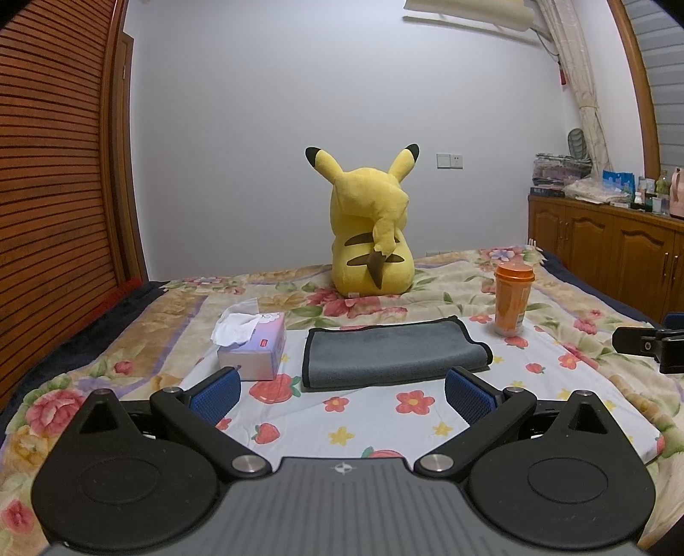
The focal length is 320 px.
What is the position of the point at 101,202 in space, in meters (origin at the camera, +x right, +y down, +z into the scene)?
(-0.728, -0.278, 0.716)

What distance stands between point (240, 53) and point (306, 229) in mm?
1194

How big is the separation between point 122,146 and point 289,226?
1202mm

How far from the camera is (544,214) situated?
65.99 inches

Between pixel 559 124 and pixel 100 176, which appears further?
pixel 559 124

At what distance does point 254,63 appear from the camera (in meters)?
1.439

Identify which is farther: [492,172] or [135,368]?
[492,172]

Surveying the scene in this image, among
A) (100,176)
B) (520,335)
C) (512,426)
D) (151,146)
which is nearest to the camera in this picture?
(512,426)

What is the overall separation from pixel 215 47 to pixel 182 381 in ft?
6.385

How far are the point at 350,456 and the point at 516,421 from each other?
0.296 meters

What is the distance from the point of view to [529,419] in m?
0.084

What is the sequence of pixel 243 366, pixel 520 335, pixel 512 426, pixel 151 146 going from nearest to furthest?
pixel 512 426 < pixel 243 366 < pixel 520 335 < pixel 151 146

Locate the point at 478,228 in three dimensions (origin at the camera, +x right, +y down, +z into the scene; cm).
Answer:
(85.5, -43.5, 188.9)

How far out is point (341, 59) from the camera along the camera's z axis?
4.863 feet

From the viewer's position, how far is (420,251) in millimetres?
1920

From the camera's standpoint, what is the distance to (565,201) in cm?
143.9

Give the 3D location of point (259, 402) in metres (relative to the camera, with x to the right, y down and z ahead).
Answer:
(-0.123, 0.153, 0.429)

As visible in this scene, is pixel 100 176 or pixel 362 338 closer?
pixel 362 338

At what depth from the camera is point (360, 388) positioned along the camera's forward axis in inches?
17.94

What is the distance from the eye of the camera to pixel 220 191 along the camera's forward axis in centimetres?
168.8

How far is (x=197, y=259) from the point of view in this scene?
180.9 cm

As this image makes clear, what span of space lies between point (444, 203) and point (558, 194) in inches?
28.97

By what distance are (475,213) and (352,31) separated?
1.390 m
